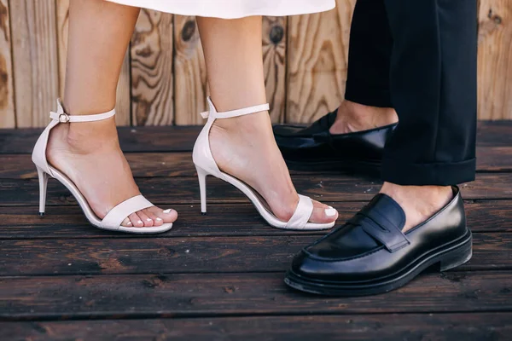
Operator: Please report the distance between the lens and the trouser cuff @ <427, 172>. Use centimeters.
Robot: 142.9cm.
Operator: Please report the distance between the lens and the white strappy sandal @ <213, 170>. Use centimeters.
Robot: 169.9cm.
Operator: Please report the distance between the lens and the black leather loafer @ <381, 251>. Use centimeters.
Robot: 142.7cm.
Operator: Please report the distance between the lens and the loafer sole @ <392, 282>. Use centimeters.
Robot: 142.1cm.
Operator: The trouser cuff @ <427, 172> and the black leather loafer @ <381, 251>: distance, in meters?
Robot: Looks like 0.126m.
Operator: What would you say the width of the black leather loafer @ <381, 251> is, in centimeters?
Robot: That'd be about 12.5cm.
